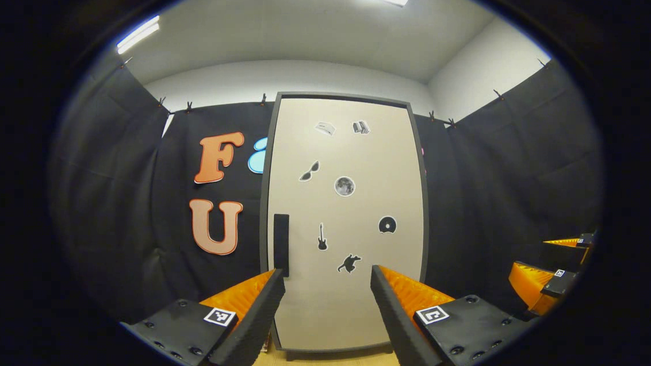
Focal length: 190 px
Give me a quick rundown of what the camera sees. A tall beige door or panel with a dark frame and black and white stickers stands in front of black cloth hung on the walls. Big orange letters F and U are on the cloth to the left. Gripper fingers with orange inner faces and printed square markers show at the bottom.
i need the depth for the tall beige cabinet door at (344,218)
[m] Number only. 0.356
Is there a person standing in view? No, nobody is visible in the shot.
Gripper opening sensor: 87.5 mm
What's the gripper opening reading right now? 87.5 mm
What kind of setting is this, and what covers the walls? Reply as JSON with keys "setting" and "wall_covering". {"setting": "indoor room", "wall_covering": "black cloth"}
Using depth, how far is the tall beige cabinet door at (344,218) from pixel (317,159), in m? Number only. 0.150
